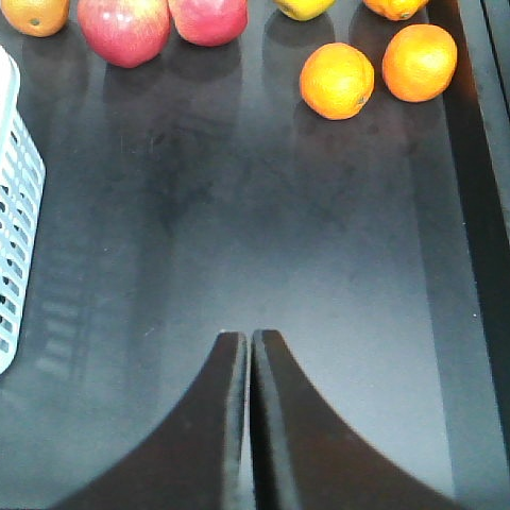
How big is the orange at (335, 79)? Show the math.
True span ≈ 7.3 cm
Endpoints: (306, 60), (367, 100)
Apparent span = sqrt((367 - 306)^2 + (100 - 60)^2) = 73 px
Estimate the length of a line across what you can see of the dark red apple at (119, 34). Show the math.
True span ≈ 8.7 cm
Endpoints: (83, 34), (169, 34)
Apparent span = 169 - 83 = 86 px
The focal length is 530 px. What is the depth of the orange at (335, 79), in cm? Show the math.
Distance from the camera = focal length * true span / apparent span = 530 * 7.3 / 73 = 53.0 cm
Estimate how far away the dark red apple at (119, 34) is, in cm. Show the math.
Distance from the camera = focal length * true span / apparent span = 530 * 8.7 / 86 = 53.6 cm
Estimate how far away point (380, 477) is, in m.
0.065
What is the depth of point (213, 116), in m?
0.564
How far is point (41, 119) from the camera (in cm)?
56.1
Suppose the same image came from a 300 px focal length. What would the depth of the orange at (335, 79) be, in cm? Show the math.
Distance from the camera = focal length * true span / apparent span = 300 * 7.3 / 73 = 30.0 cm
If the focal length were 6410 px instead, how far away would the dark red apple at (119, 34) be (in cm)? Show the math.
Distance from the camera = focal length * true span / apparent span = 6410 * 8.7 / 86 = 648.5 cm
